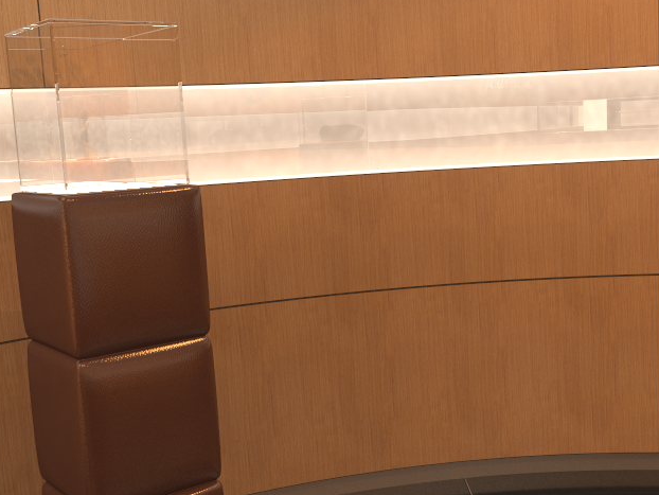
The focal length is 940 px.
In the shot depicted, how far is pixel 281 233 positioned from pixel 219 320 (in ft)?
1.47

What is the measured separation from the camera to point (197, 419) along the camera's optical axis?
3.03m

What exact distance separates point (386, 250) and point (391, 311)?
27 cm

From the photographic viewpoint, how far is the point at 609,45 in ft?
13.3

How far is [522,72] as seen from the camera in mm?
4093

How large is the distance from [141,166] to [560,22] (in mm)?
2085

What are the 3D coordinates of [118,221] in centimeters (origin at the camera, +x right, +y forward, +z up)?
(-63, 283, 8)

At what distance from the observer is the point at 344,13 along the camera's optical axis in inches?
157

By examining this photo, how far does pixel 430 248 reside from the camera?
4.16m

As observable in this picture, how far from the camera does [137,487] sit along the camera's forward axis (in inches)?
115

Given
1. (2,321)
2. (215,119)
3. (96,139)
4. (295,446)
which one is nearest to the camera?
(96,139)

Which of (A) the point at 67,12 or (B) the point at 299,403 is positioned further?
(B) the point at 299,403

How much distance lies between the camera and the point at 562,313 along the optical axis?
4.21 m

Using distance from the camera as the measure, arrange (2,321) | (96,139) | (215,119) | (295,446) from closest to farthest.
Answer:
(96,139)
(2,321)
(215,119)
(295,446)

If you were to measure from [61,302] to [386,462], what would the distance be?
1.96 metres

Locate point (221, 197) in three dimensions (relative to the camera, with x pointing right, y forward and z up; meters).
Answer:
(-0.44, 3.91, 0.21)

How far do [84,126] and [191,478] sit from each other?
116 centimetres

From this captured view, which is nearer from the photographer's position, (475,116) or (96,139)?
(96,139)

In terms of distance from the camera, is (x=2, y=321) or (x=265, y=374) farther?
(x=265, y=374)

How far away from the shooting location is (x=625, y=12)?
4.02 meters

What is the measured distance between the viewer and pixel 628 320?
4.18 meters

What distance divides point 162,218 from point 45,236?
346mm

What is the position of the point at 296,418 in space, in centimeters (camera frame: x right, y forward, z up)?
(-15, 412, -75)
